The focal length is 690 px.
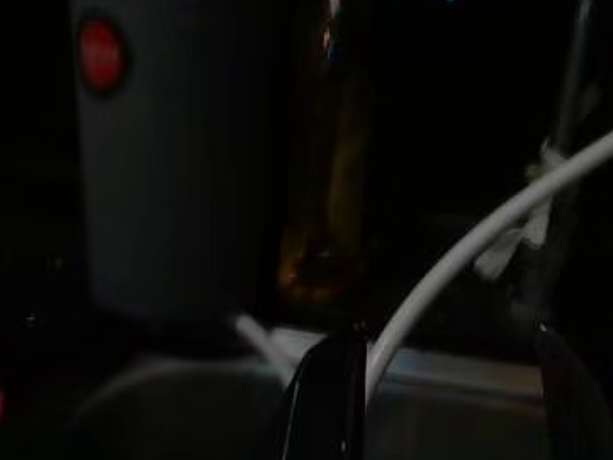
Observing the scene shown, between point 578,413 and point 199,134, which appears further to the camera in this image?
point 199,134

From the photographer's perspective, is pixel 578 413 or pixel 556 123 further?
pixel 556 123

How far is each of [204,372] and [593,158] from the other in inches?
10.40

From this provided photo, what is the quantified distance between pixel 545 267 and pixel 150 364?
25.5 centimetres

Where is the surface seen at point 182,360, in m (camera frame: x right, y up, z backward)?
(-0.076, -0.081, -0.438)

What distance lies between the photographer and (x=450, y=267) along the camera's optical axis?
328 millimetres

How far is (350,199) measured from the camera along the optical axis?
0.46 m

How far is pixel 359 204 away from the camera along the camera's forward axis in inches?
18.33

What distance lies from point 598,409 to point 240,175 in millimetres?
350

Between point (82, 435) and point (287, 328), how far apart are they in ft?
0.45

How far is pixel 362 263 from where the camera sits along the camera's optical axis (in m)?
0.49

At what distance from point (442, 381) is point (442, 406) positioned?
0.02 meters

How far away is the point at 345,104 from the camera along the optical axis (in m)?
0.43

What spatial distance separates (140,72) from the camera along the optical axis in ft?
1.25

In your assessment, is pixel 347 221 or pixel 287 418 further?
pixel 347 221

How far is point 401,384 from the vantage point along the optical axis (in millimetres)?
427

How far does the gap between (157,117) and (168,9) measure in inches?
2.29

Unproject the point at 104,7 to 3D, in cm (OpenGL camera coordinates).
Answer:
(-10.6, 11.9, -38.1)

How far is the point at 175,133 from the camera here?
1.292ft

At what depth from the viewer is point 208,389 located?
43.5 cm

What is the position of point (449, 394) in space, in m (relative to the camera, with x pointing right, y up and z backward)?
(0.090, -0.103, -0.420)
